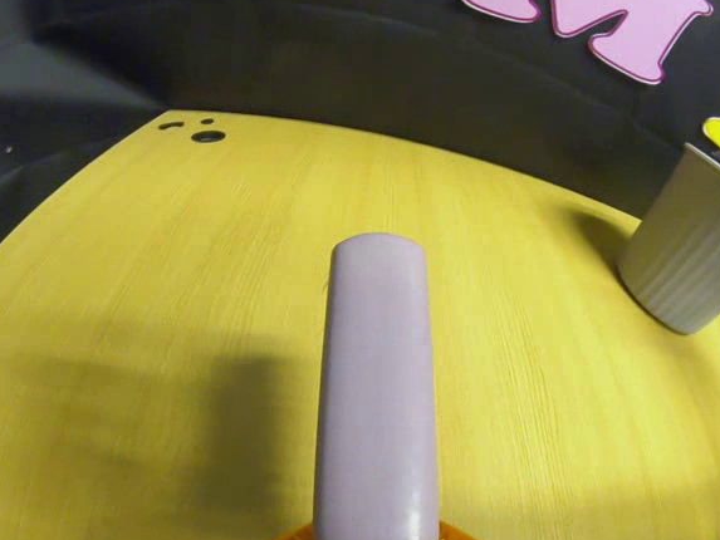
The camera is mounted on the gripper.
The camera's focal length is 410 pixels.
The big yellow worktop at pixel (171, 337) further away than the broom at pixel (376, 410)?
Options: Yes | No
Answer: Yes
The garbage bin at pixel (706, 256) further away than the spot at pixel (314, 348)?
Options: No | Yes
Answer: Yes
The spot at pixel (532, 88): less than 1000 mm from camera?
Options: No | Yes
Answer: Yes
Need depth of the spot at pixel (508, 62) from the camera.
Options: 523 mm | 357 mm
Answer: 523 mm
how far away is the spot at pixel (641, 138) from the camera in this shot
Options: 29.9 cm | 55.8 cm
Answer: 55.8 cm
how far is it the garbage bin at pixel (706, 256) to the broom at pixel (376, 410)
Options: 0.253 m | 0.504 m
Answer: 0.504 m
